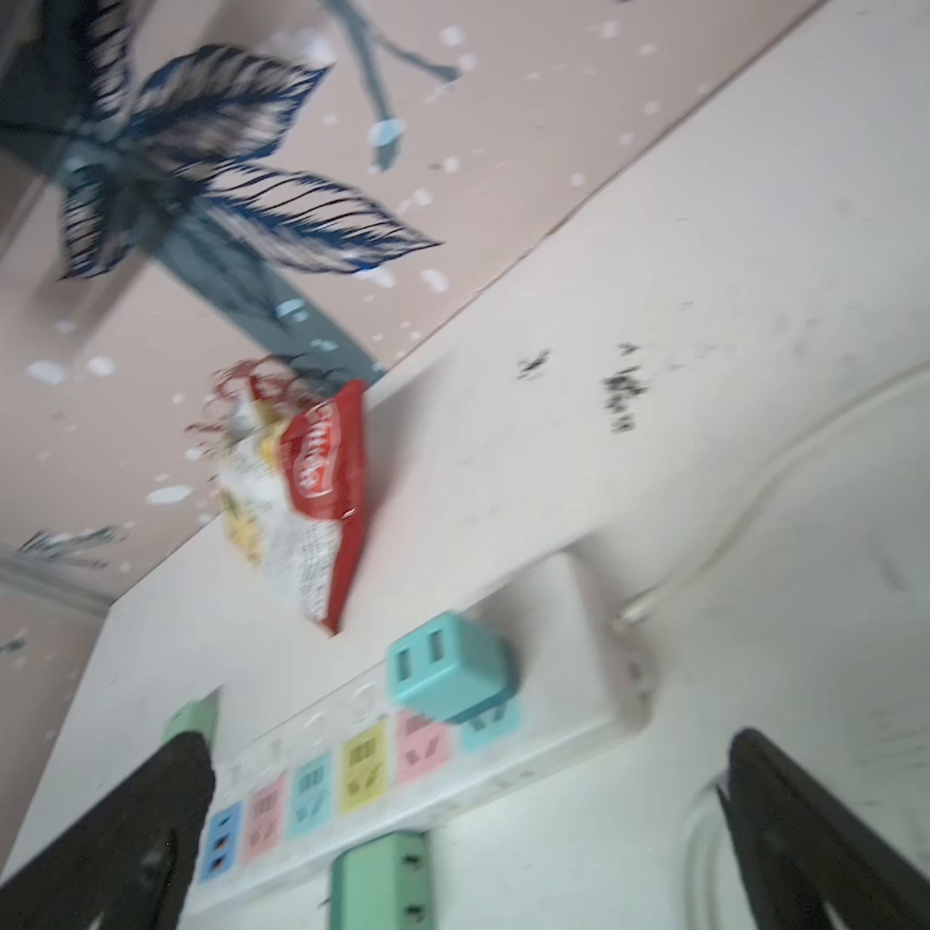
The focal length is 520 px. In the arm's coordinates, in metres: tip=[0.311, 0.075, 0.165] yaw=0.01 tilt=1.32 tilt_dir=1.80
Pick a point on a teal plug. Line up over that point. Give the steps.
Teal plug: at (452, 680)
Going straight down, the gripper lands at: (750, 866)
Offset right in the picture: about -0.072 m
Offset up in the picture: about 0.058 m
Picture right, in the arm's axes = (cos(yaw), sin(yaw)) = (cos(0.01), sin(0.01)) = (1.000, 0.010)
Picture up, in the arm's axes = (-sin(yaw), cos(yaw)) = (-0.010, 1.000)
Move = offset right * picture right + offset up * picture up = -0.072 * (1.000, 0.010) + 0.058 * (-0.010, 1.000) = (-0.073, 0.057) m
Target = tip + move = (0.311, 0.075) + (-0.073, 0.057) = (0.238, 0.132) m
Length of the move = sqrt((-0.073)^2 + 0.057^2) = 0.093 m
Lined up already (within 0.02 m)? 0.093 >= 0.02, so no
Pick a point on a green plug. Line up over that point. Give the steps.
Green plug: at (380, 873)
Going straight down, the gripper lands at: (750, 866)
Offset right in the picture: about -0.155 m
Offset up in the picture: about 0.010 m
Picture right, in the arm's axes = (cos(yaw), sin(yaw)) = (cos(0.01), sin(0.01)) = (1.000, 0.010)
Picture up, in the arm's axes = (-sin(yaw), cos(yaw)) = (-0.010, 1.000)
Move = offset right * picture right + offset up * picture up = -0.155 * (1.000, 0.010) + 0.010 * (-0.010, 1.000) = (-0.155, 0.008) m
Target = tip + move = (0.311, 0.075) + (-0.155, 0.008) = (0.156, 0.083) m
Length of the move = sqrt((-0.155)^2 + 0.008^2) = 0.155 m
Lined up already (within 0.02 m)? 0.155 >= 0.02, so no
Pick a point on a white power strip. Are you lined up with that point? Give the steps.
White power strip: at (354, 773)
Going straight down, the gripper lands at: (750, 866)
Offset right in the picture: about -0.175 m
Offset up in the picture: about 0.052 m
Picture right, in the arm's axes = (cos(yaw), sin(yaw)) = (cos(0.01), sin(0.01)) = (1.000, 0.010)
Picture up, in the arm's axes = (-sin(yaw), cos(yaw)) = (-0.010, 1.000)
Move = offset right * picture right + offset up * picture up = -0.175 * (1.000, 0.010) + 0.052 * (-0.010, 1.000) = (-0.176, 0.050) m
Target = tip + move = (0.311, 0.075) + (-0.176, 0.050) = (0.135, 0.125) m
Length of the move = sqrt((-0.176)^2 + 0.050^2) = 0.183 m
Lined up (within 0.02 m)? 0.183 >= 0.02, so no
